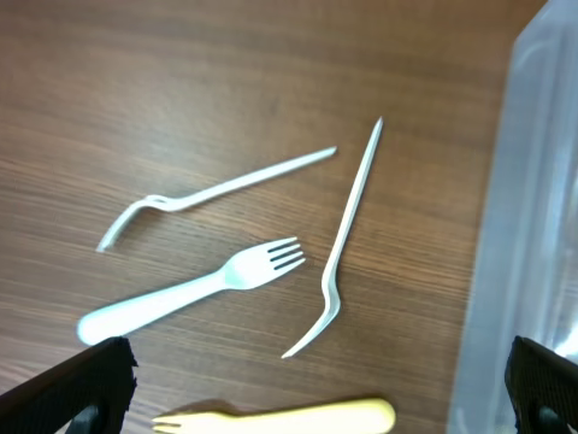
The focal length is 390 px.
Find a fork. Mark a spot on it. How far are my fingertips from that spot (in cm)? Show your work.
Where the fingertips would meet: at (319, 356), depth ≈ 9.5 cm
Fork: at (269, 259), depth ≈ 26.2 cm
Forward = object depth − fingertip depth = 26.2 − 9.5 = 16.7 cm
Right of the fingertips ≈ -3.5 cm
Down from the fingertips ≈ -0.6 cm
Straight-line distance = √(forward² + right² + down²) = √(16.7² + (-3.5)² + (-0.6)²) = 17.1 cm
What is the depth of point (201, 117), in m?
0.27
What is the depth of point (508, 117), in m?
0.27
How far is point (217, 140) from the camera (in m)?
0.27
